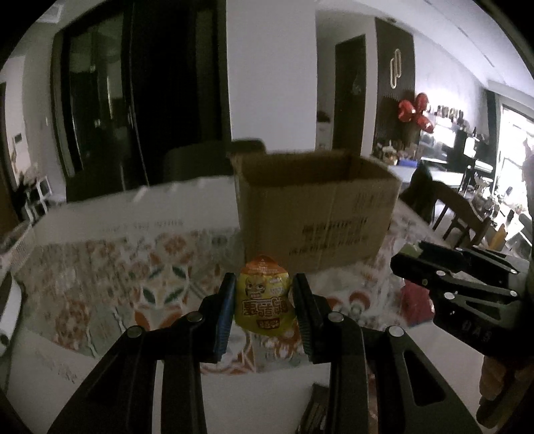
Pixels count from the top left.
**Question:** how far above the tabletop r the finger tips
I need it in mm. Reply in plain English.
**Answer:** I'd estimate 136 mm.

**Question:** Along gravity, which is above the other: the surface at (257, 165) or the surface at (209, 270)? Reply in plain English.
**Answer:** The surface at (257, 165) is higher.

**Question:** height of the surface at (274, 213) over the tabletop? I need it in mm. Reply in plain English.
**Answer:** It's 119 mm up.

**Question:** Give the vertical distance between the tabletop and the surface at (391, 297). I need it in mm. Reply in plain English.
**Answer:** Its height is 0 mm.

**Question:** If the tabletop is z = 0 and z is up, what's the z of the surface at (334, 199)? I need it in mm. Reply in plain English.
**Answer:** Its height is 129 mm.

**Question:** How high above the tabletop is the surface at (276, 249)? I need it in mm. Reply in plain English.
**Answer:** Its height is 66 mm.

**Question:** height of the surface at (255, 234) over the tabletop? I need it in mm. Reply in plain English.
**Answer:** It's 94 mm up.

